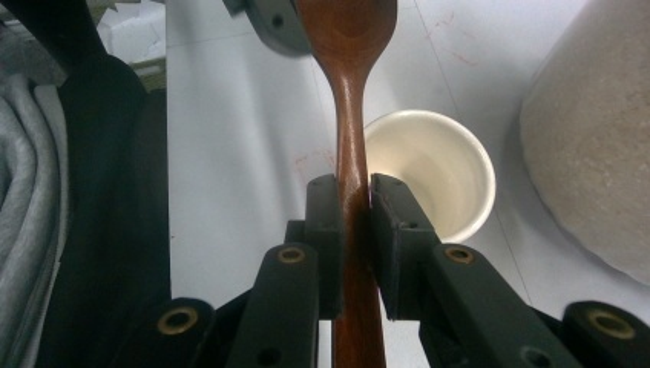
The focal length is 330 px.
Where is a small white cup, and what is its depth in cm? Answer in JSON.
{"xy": [423, 149], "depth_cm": 17.1}
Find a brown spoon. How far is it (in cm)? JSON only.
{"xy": [348, 25], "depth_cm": 10.1}
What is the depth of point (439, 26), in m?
0.257
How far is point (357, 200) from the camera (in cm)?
9.4
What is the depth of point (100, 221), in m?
0.276
